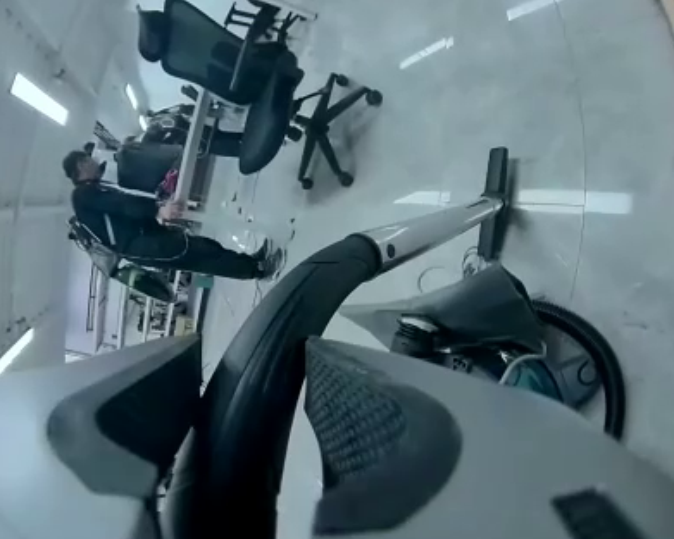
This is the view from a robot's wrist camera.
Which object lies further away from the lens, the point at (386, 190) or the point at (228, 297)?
the point at (228, 297)
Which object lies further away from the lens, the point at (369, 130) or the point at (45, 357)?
the point at (45, 357)
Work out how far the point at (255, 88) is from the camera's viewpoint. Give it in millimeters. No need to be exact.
1065 mm
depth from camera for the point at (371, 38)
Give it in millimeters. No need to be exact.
1052 mm
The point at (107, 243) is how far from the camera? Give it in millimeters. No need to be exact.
1114 mm
